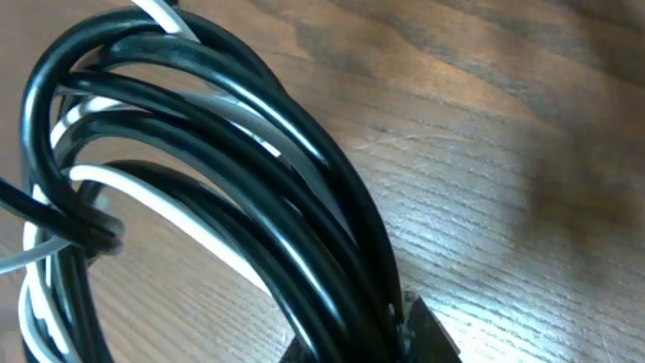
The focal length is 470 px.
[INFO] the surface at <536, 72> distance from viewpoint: 0.142m
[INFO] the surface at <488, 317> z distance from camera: 0.153m
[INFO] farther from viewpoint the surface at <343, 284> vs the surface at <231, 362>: the surface at <231, 362>
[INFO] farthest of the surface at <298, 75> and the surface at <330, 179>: the surface at <298, 75>
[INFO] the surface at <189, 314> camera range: 0.222m
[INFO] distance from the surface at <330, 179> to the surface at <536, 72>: 0.097m
